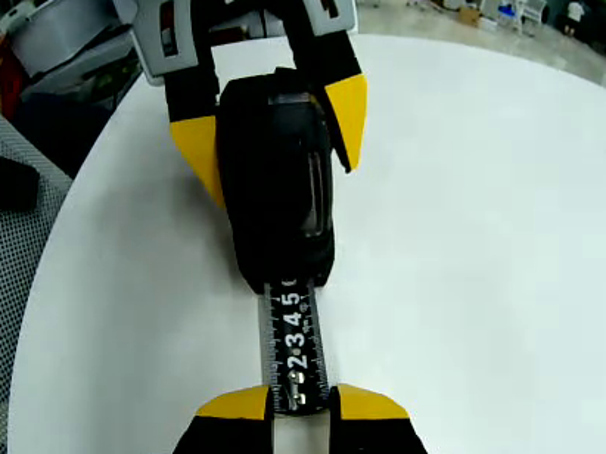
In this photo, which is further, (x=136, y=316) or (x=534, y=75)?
(x=534, y=75)

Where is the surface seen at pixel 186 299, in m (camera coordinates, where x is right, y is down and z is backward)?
(-0.059, 0.037, -0.147)

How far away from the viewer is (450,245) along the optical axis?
0.522 feet

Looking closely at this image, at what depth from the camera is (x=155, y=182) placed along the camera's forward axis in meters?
0.199

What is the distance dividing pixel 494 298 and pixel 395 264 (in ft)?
0.190

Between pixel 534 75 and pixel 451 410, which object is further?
pixel 534 75

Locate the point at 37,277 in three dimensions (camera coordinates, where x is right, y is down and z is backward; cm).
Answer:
(-18.4, 3.5, -15.7)

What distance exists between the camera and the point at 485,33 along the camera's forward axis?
2.490 metres

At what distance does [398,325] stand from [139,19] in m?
0.185

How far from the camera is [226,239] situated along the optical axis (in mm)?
169

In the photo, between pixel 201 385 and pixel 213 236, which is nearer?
pixel 201 385

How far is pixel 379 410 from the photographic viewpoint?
7.9 centimetres

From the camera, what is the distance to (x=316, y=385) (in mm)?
112

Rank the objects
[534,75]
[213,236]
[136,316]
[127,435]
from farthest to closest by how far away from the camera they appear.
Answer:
[534,75] > [213,236] > [136,316] > [127,435]

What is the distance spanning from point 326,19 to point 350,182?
0.323ft

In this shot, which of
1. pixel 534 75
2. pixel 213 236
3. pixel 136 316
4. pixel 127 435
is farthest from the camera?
pixel 534 75

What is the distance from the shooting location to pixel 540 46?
2.486 m

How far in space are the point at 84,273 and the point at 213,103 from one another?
0.129 metres

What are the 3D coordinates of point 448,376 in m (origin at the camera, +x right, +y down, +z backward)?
(0.066, 0.068, -0.119)

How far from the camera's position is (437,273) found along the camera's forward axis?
0.150m

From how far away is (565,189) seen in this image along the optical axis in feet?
0.596

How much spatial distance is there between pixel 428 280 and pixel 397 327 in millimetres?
31

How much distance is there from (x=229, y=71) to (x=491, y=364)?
1.334ft
